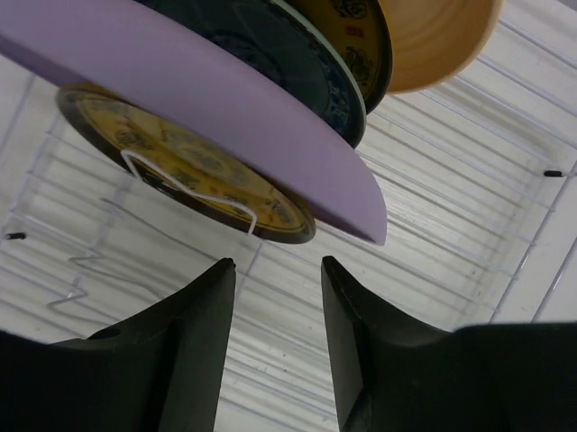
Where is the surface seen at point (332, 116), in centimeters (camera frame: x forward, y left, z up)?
(18.6, -2.2, 5.4)

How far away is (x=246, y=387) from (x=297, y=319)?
7.2cm

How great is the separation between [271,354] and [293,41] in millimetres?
237

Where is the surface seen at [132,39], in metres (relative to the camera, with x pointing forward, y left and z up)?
(0.082, 0.036, 0.042)

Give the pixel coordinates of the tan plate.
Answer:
(442, 35)

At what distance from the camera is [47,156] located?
269 mm

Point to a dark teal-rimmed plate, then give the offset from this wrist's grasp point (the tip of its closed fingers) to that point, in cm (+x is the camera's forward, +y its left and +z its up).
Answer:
[297,64], offset (1.3, -0.8, 9.0)

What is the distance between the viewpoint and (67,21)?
0.263 ft

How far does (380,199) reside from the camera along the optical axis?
13.1 centimetres

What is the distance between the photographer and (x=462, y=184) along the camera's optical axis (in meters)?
0.29

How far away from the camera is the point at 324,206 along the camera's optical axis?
10.5 centimetres

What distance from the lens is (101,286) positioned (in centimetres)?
28.0

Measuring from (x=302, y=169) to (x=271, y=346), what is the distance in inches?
9.00

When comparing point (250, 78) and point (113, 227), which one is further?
point (113, 227)

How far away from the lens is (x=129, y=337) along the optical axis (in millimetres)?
70

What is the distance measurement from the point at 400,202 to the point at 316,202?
0.669 feet

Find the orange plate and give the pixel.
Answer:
(180, 167)

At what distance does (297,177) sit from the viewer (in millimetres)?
98

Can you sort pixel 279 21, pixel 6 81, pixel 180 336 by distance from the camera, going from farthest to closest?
1. pixel 6 81
2. pixel 279 21
3. pixel 180 336

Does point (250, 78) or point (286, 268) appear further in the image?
point (286, 268)
